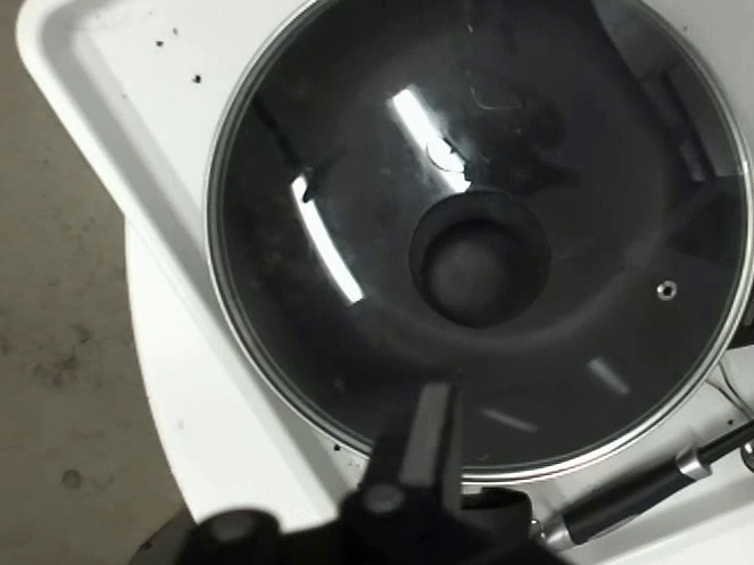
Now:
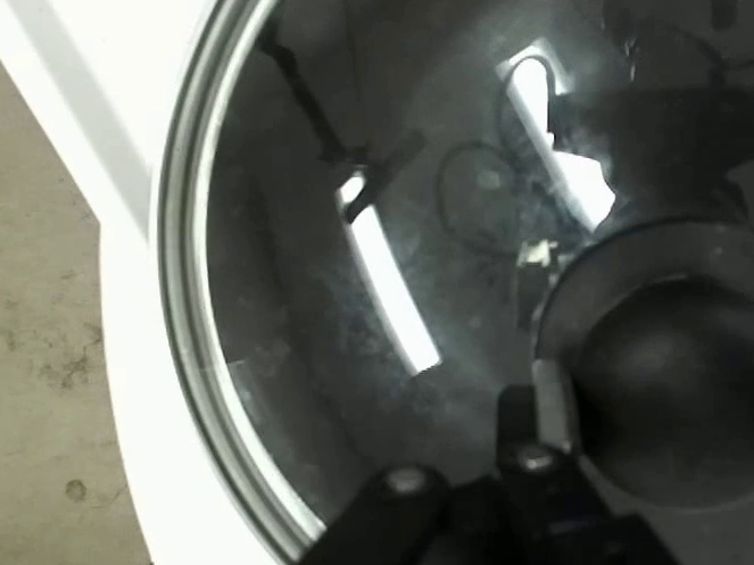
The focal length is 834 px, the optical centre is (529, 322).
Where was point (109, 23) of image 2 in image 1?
[127, 84]
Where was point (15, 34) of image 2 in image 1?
[64, 98]
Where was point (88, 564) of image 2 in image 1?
[86, 547]
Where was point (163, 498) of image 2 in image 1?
[179, 430]
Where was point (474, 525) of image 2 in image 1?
on the gripper
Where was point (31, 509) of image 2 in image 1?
[31, 500]
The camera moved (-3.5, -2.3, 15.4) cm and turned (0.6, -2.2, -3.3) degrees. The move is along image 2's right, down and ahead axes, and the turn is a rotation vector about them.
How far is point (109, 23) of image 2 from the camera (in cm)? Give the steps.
In image 1: (127, 84)
Lens distortion: small
Without the rotation = (127, 84) rotated by (-0.6, 2.2, 3.3) degrees = (181, 76)
Shift in x = 181 - 109 = 72 px
Pixels from centre = 181 - 529 = -348 px
Depth = (focal length · move right - pixels from centre · move ahead) / shift = (834 · (-3.5) - (-348) · 15.4) / 72 = (-2919 - (-5359.2)) / 72 = 2440.2 / 72 = 33.9 cm
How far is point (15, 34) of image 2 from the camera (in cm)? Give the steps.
In image 1: (64, 98)
Lens distortion: small
Without the rotation = (64, 98) rotated by (-0.6, 2.2, 3.3) degrees = (119, 87)
Shift in x = 119 - 15 = 104 px
Pixels from centre = 119 - 529 = -410 px
Depth = (focal length · move right - pixels from centre · move ahead) / shift = (834 · (-3.5) - (-410) · 15.4) / 104 = (-2919 - (-6314)) / 104 = 3395 / 104 = 32.6 cm
